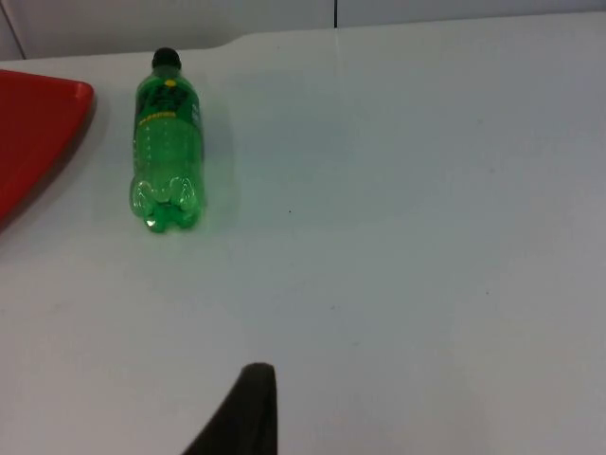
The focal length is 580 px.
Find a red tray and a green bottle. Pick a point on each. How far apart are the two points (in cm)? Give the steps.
Red tray: pixel (43, 109), depth ≈ 63.4 cm
Green bottle: pixel (167, 190), depth ≈ 48.9 cm
Gap across the image ≈ 19.5 cm
Depth gap = 63.4 - 48.9 = 14.5 cm
Total distance = sqrt(gap across the image^2 + depth gap^2) = sqrt(19.5^2 + 14.5^2) = 24.3 cm
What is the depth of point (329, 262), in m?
0.488
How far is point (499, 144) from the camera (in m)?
0.576
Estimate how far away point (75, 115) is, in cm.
60.0
